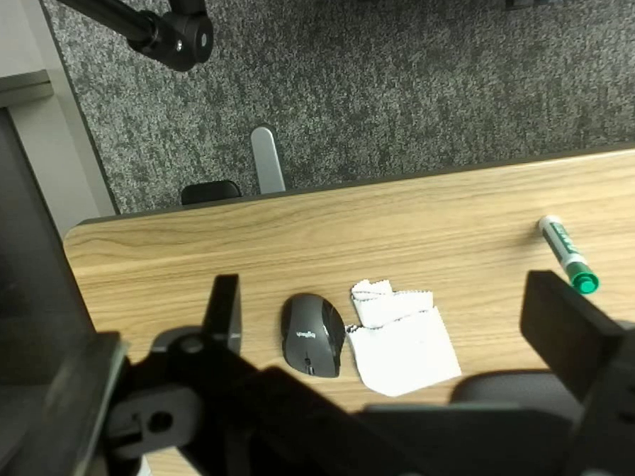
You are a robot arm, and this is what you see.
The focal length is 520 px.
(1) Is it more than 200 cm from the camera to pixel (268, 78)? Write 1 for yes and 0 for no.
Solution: 0
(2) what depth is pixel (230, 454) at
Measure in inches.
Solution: Roughly 3.8 in
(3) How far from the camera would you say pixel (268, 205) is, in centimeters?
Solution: Roughly 55.1 cm
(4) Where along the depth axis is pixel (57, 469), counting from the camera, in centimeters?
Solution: Roughly 7.9 cm
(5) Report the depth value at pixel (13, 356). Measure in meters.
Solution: Roughly 1.586 m
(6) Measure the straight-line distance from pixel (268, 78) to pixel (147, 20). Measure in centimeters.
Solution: Roughly 99.2 cm
